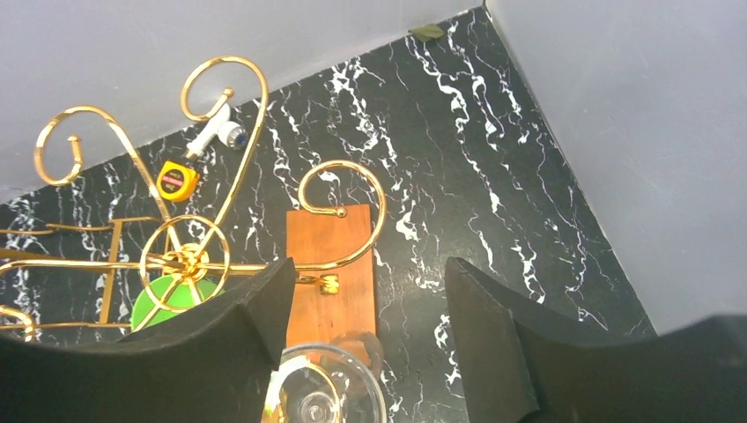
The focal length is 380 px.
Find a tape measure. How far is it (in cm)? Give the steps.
Location: (177, 176)
Endpoints: (159, 176), (194, 190)
Apparent span = √((194 − 159)² + (190 − 176)²) = 38 px
True span ≈ 6.0 cm
Depth = focal length × true span ÷ apparent span = 380 × 6.0 ÷ 38 = 60.0 cm
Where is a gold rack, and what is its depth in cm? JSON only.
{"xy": [185, 262], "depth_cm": 22.6}
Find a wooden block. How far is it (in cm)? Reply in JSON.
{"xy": [325, 237], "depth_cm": 52.8}
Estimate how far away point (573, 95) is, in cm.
44.0
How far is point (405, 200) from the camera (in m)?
0.544
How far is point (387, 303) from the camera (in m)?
0.515
